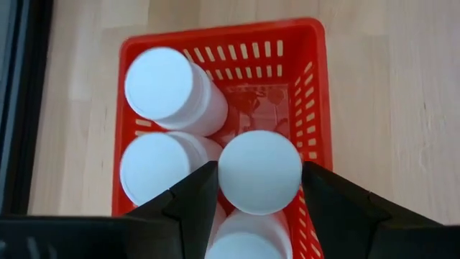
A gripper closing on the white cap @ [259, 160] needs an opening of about 34mm.
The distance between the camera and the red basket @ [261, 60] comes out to 146mm.
